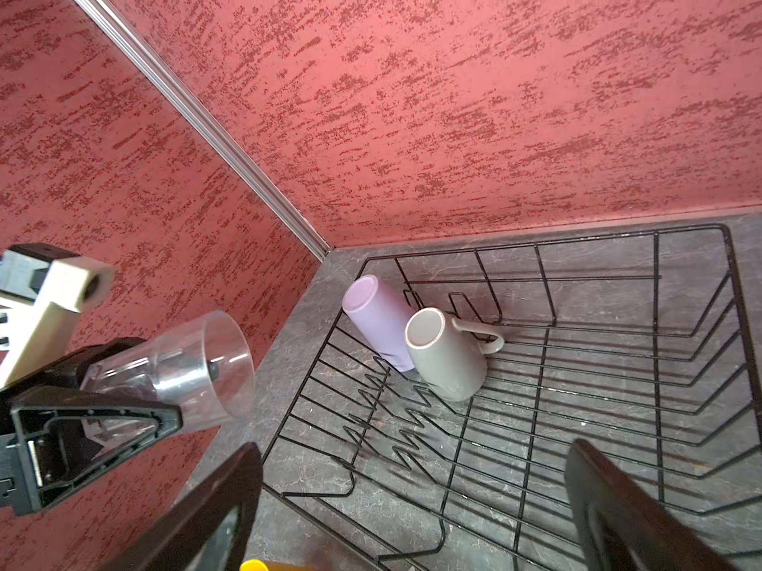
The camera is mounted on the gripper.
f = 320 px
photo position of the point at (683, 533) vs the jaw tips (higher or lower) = Lower
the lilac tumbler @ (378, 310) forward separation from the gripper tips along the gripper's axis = 29.4 centimeters
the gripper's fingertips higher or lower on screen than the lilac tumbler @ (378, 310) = Lower
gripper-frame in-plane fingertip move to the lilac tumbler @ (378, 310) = Left 4.4 centimeters and down 13.2 centimeters
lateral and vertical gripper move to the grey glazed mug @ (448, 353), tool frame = Right 4.1 centimeters and down 14.1 centimeters
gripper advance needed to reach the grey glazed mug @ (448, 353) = 22.4 centimeters
